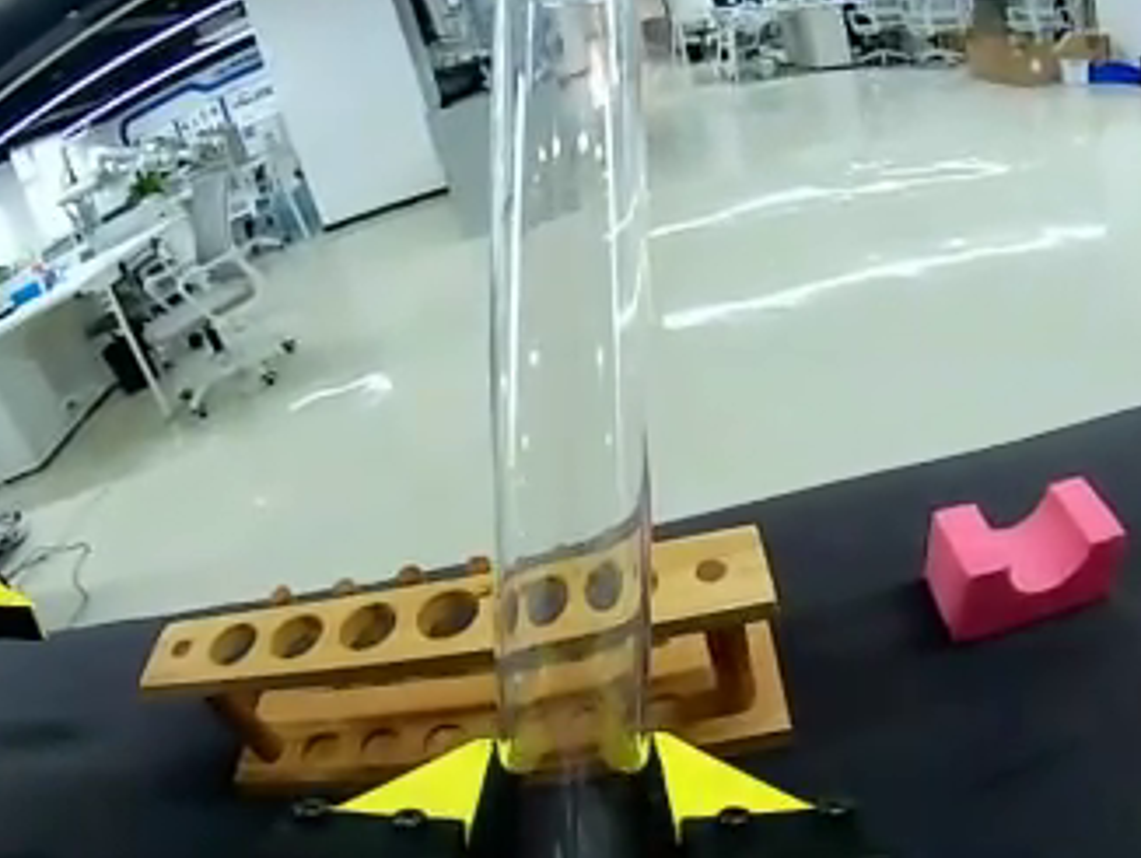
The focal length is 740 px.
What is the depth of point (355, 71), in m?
4.145
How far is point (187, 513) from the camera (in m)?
2.161
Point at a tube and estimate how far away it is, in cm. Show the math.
Position in the image: (565, 43)
Endpoints: (498, 544), (649, 544)
Size in the image = 649 - 498 = 151 px
Real size ≈ 1.9 cm
Depth = focal length × real size / size in the image = 740 × 1.9 / 151 = 9.3 cm
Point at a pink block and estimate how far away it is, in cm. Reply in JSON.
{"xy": [1041, 569], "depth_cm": 26.4}
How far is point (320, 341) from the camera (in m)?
3.100
